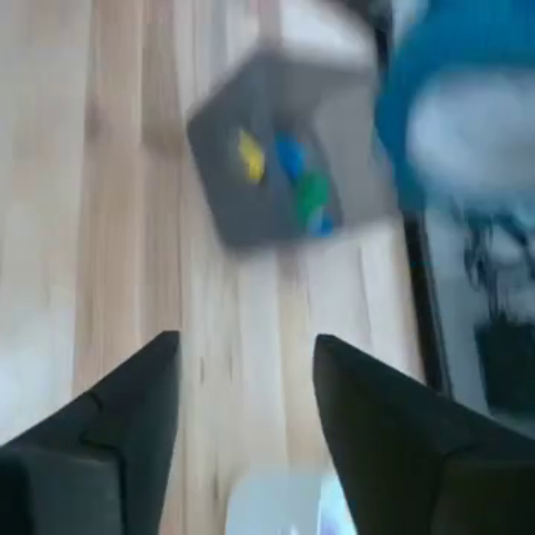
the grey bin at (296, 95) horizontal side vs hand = right
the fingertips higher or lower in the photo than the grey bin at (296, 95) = lower
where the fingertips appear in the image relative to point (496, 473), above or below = above
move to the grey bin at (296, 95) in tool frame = 75 mm to the right, then 50 mm up, then 368 mm forward
